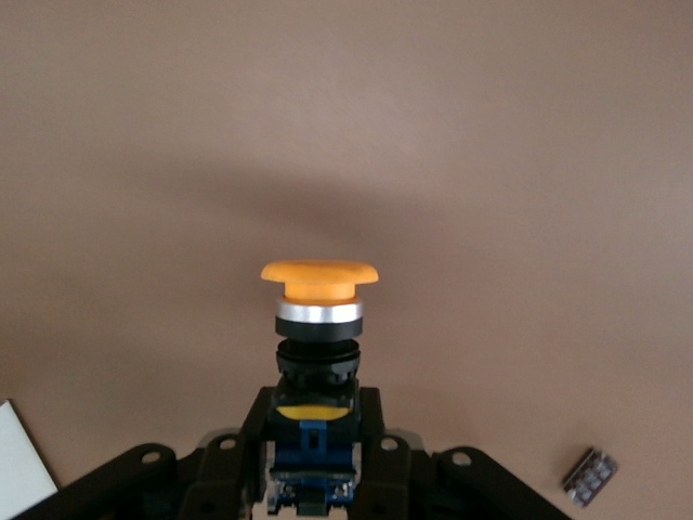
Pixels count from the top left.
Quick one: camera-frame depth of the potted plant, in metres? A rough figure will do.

I don't see any potted plant in this image.

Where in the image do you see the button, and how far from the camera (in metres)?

(319, 308), 0.14m

